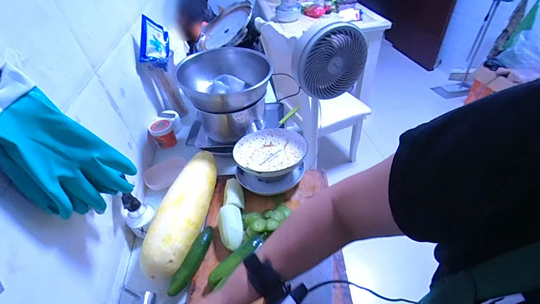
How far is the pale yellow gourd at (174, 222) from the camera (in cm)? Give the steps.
Edge pixels: (211, 154), (150, 277)
Physical span ~ 33.8 cm
Apparent span = sqrt((211 - 150)**2 + (277 - 154)**2) = 137 px
Focal length ~ 260 px
Distance from the camera = focal length * physical span / apparent span = 260 * 33.8 / 137 = 64.1 cm
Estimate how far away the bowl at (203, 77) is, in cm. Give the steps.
Edge pixels: (175, 73), (273, 73)
Physical span ~ 29.4 cm
Apparent span = 273 - 175 = 98 px
Distance from the camera = focal length * physical span / apparent span = 260 * 29.4 / 98 = 78.0 cm
